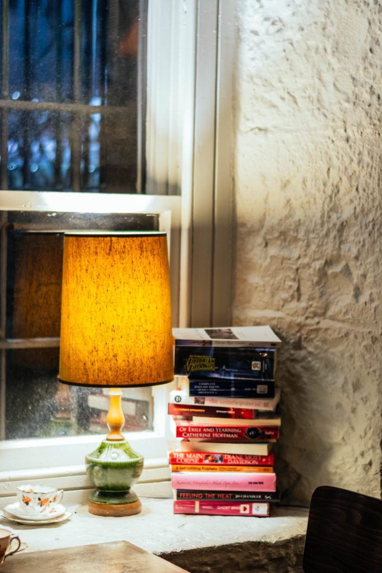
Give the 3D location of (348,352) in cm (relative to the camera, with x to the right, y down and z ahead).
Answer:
(45, 19, 352)

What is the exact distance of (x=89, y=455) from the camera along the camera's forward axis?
3.47 m

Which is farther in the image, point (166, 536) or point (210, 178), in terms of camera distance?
point (210, 178)

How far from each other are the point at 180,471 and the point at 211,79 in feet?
3.96

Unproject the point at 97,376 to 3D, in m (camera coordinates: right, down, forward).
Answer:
(-0.24, 0.23, 3.11)

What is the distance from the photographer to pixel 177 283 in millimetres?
3852

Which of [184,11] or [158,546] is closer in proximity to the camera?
[158,546]

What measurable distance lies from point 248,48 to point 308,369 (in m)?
1.00

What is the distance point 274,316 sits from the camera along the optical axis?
12.3 ft

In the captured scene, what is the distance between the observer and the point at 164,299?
3.23 metres

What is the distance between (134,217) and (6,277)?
463 millimetres

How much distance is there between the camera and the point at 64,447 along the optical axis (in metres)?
3.65

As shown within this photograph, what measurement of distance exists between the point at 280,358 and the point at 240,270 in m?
0.32

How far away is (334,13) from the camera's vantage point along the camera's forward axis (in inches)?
139

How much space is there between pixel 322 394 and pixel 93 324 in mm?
835

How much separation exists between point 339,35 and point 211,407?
1.13 metres

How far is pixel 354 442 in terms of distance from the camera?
3.50 m

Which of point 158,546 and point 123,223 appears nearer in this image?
point 158,546

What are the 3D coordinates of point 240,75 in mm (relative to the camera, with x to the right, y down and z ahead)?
(154, -654, 3802)

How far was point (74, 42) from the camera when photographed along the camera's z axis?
3610mm

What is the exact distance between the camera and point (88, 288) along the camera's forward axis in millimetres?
3102
